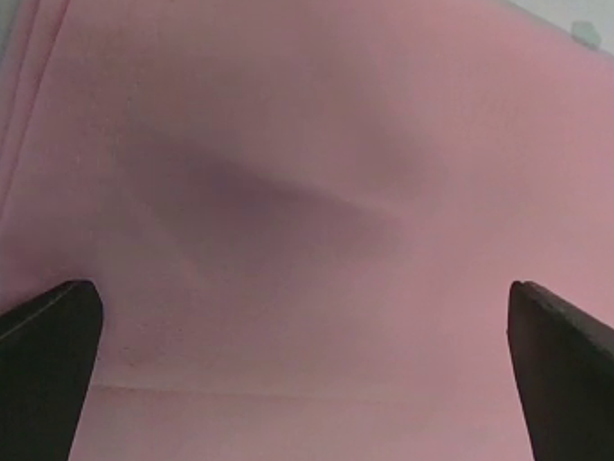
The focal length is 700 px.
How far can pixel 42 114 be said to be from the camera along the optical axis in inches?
5.41

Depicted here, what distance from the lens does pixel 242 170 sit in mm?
156

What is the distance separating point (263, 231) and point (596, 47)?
0.340 feet

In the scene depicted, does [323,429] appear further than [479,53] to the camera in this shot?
Yes

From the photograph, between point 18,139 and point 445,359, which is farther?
point 445,359

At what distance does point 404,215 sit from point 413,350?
0.140 ft

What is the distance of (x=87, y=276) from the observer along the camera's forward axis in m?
0.153

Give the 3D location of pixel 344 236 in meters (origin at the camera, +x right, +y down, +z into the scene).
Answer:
(0.009, 0.001, 0.173)

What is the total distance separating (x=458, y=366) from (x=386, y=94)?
89 millimetres

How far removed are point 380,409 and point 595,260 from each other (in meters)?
0.080

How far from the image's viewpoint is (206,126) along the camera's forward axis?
0.149 metres

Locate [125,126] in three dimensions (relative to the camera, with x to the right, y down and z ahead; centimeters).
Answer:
(-3.7, -2.1, 14.4)

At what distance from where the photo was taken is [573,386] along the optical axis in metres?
0.108

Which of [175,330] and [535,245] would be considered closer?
[175,330]

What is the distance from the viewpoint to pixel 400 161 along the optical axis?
6.66 inches

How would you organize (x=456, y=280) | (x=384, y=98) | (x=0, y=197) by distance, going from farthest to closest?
(x=456, y=280), (x=384, y=98), (x=0, y=197)

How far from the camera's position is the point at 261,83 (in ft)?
0.489

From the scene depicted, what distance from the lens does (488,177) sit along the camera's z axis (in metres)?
0.183

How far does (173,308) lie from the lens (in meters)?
0.164

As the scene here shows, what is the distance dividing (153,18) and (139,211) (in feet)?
0.134

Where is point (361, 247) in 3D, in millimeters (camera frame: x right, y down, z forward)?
(14, 4, 176)

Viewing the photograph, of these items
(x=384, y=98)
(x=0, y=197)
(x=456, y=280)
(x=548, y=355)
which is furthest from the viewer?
(x=456, y=280)

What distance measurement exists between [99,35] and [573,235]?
0.144 metres
